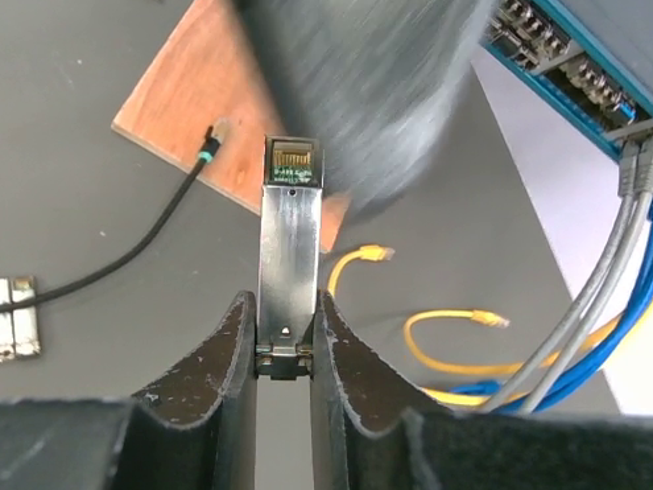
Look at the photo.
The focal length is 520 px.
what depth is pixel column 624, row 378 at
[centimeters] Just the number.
66.0

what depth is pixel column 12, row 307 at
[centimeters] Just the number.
34.9

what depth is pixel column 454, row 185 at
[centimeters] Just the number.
60.1

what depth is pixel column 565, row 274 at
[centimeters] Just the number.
66.6

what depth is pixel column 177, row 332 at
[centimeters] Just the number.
40.9

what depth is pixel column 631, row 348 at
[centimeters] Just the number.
63.9

